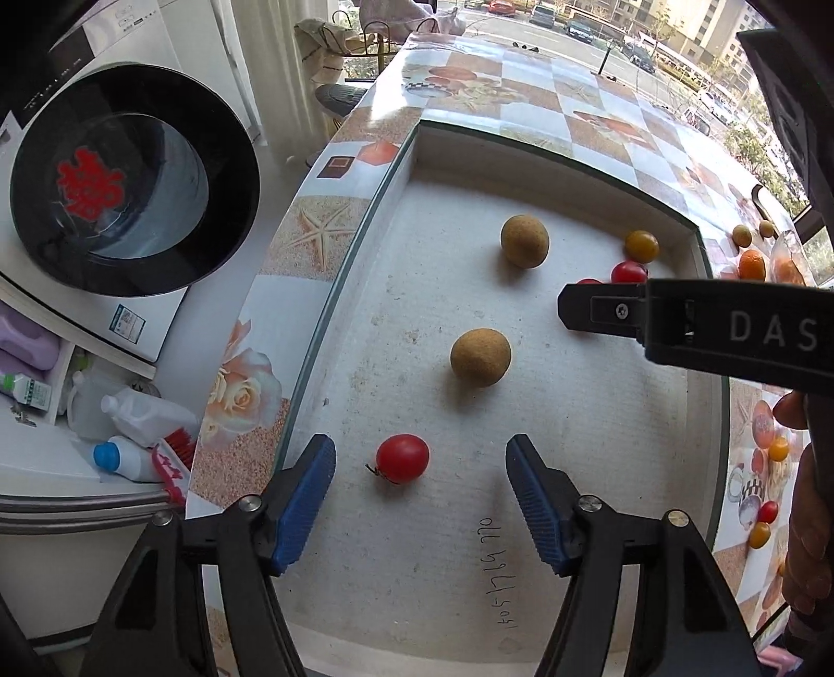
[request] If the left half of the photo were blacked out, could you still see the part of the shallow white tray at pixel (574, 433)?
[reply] yes
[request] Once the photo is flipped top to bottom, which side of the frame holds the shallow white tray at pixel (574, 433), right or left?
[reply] right
